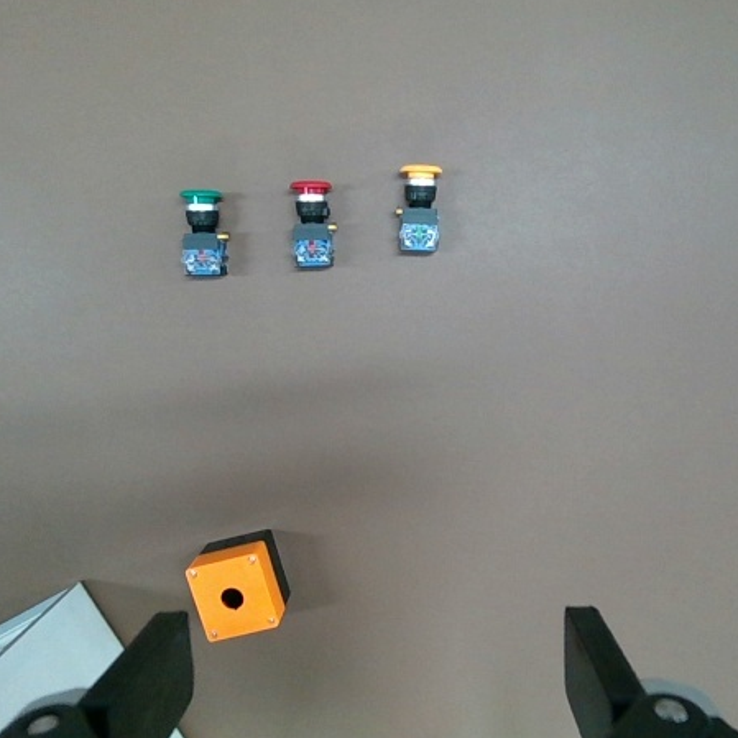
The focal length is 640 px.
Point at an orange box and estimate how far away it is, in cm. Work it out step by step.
Location: (239, 584)
Opposite edges: (193, 597), (282, 575)
Size in the image = sqrt((282 - 193)^2 + (597 - 575)^2) = 92 px
Actual size: about 8.5 cm
Depth = focal length * actual size / size in the image = 640 * 8.5 / 92 = 59.1 cm
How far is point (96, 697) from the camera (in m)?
0.115
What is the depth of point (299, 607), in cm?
67.3
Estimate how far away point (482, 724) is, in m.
0.700
